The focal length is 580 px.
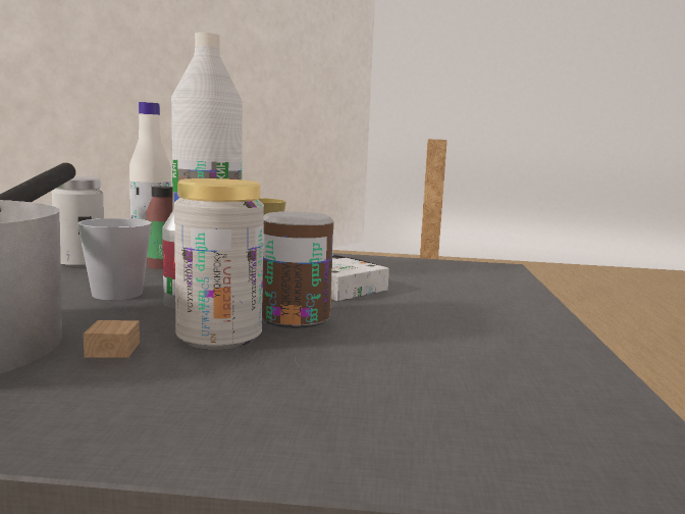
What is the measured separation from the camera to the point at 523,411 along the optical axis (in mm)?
417

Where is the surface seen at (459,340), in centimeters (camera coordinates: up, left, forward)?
(-8.2, -11.5, 56.9)

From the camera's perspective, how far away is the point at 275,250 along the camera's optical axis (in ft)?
1.88

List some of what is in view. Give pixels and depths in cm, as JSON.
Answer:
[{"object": "block", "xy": [111, 339], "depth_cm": 48.8}, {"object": "cup", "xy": [115, 256], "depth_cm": 64.6}, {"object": "jar", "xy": [218, 262], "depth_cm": 49.9}, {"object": "can", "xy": [297, 268], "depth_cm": 57.0}]

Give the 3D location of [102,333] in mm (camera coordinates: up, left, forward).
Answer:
(-64, 198, 487)

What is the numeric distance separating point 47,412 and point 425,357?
0.30m

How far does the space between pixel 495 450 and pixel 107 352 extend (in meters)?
0.32

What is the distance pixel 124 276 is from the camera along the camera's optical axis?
2.157 ft

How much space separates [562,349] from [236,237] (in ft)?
1.06

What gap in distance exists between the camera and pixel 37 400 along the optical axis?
0.41 meters

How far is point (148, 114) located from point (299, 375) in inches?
22.24

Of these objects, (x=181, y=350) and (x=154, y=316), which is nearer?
(x=181, y=350)

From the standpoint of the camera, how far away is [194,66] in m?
0.72

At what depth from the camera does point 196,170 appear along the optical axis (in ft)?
2.38

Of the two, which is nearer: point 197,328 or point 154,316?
point 197,328

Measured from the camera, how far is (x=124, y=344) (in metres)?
0.49

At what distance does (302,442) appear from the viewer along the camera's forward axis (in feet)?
1.19
